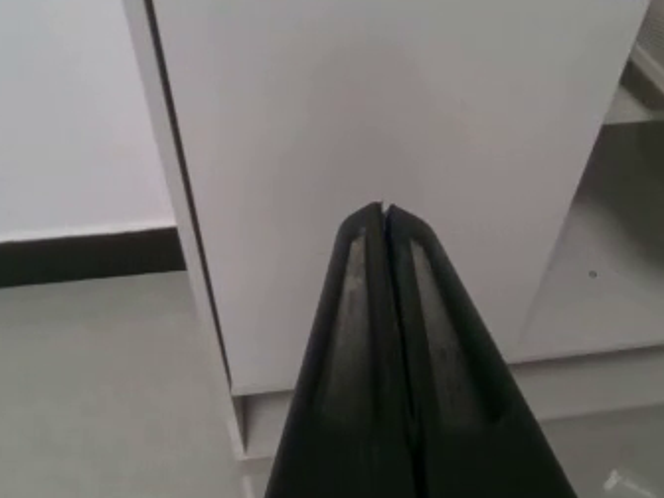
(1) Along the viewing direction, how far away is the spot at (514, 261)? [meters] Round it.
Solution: 0.35 m.
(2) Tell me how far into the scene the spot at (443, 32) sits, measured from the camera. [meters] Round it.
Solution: 0.24 m.
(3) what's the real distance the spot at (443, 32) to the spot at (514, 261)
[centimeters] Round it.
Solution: 15 cm.
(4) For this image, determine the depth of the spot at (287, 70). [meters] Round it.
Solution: 0.24 m.
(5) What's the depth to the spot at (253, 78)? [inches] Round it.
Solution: 10 in.
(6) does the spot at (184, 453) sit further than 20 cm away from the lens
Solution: Yes.
